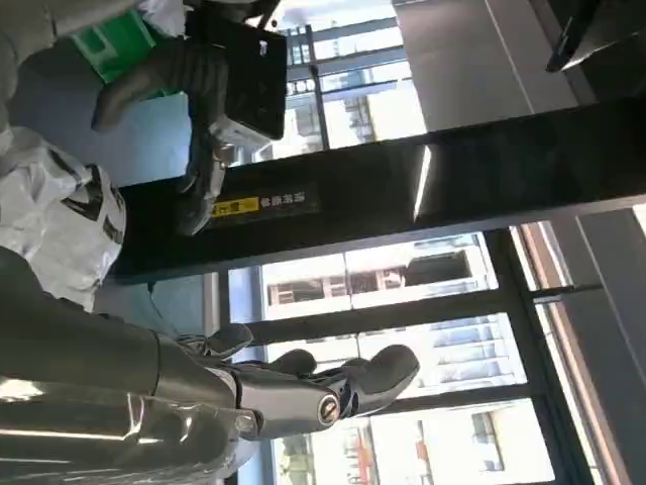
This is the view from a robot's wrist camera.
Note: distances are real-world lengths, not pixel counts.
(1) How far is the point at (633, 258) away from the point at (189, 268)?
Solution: They're about 273.6 cm apart.
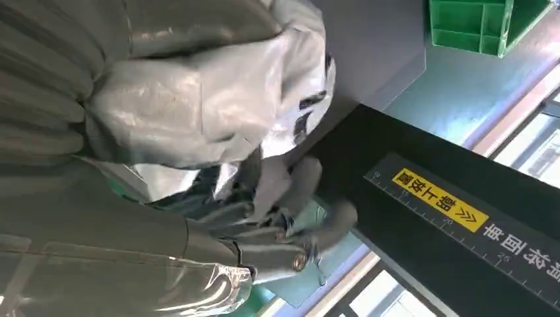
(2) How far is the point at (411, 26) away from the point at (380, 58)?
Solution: They're about 7.0 cm apart.
